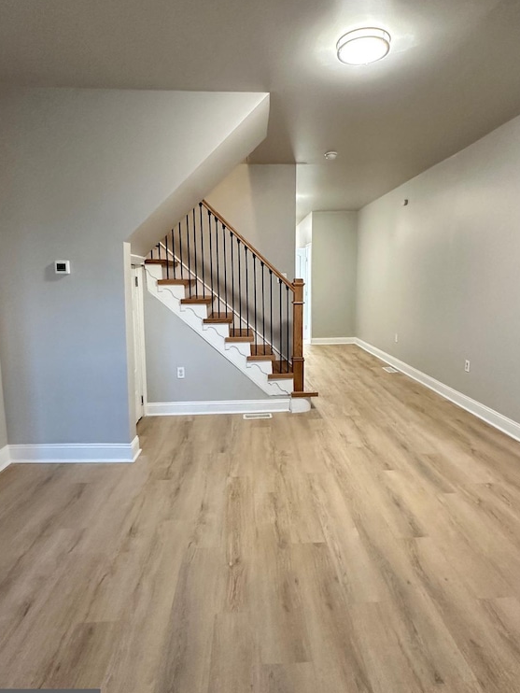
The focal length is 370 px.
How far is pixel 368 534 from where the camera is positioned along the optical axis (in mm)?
1965

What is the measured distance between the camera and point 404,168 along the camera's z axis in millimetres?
4318

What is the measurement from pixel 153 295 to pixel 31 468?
5.62 ft

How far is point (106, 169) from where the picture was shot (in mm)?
2547

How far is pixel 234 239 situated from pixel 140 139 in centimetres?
194

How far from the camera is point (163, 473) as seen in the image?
8.70 feet

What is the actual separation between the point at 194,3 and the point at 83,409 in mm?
2570

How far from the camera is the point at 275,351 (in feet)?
14.8

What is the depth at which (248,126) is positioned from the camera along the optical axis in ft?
8.87

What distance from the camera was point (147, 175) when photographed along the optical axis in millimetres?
2564

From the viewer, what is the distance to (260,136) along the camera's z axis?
3.13m

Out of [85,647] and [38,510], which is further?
[38,510]

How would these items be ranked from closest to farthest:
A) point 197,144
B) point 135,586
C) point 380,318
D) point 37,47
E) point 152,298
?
point 135,586 < point 37,47 < point 197,144 < point 152,298 < point 380,318

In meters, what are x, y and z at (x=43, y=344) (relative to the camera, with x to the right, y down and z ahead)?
(-1.58, -0.02, 2.73)

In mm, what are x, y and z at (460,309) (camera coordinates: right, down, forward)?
(2117, -395, 3794)

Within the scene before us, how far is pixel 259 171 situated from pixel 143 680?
4380 mm

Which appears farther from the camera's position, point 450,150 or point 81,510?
point 450,150

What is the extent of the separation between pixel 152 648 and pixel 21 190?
2.77m

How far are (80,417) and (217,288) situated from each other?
2.18m

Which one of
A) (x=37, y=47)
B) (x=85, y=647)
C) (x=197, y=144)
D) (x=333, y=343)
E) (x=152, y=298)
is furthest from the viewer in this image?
(x=333, y=343)

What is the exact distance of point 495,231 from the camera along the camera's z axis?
322 centimetres

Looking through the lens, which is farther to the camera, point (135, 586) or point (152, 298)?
point (152, 298)

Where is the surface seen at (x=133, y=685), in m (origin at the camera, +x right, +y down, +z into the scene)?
(-0.41, 1.12, 1.27)
